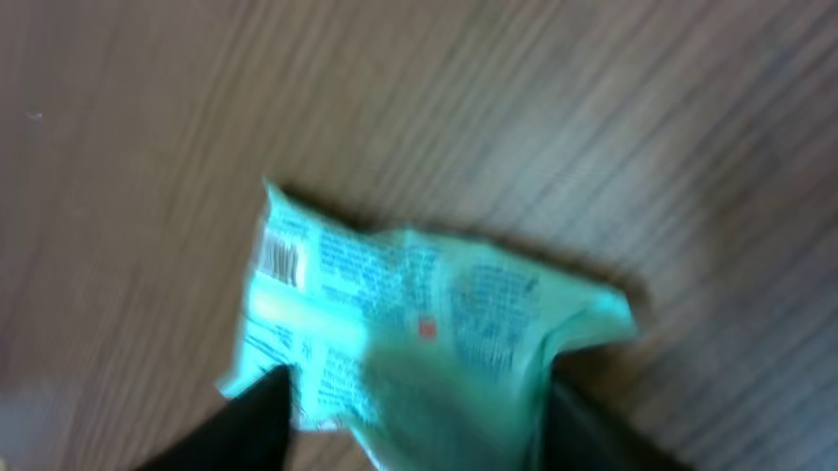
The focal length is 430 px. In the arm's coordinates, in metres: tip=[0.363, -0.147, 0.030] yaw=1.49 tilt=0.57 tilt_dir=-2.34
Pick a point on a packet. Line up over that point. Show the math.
Packet: at (420, 322)
Spot straight below the gripper: (447, 360)
Error right in the image ≈ -0.009 m
Error up in the image ≈ 0.008 m
Image right, in the arm's axes = (cos(yaw), sin(yaw)) = (cos(1.49), sin(1.49)) = (0.081, 0.997)
Image up, in the arm's axes = (-sin(yaw), cos(yaw)) = (-0.997, 0.081)
Move = error right * image right + error up * image up = -0.009 * (0.081, 0.997) + 0.008 * (-0.997, 0.081) = (-0.009, -0.008) m
New position = tip + move = (0.363, -0.147) + (-0.009, -0.008) = (0.354, -0.155) m
Distance to move = sqrt((-0.009)^2 + (-0.008)^2) = 0.012 m
Lined up already (within 0.02 m)? 0.012 < 0.02, so yes
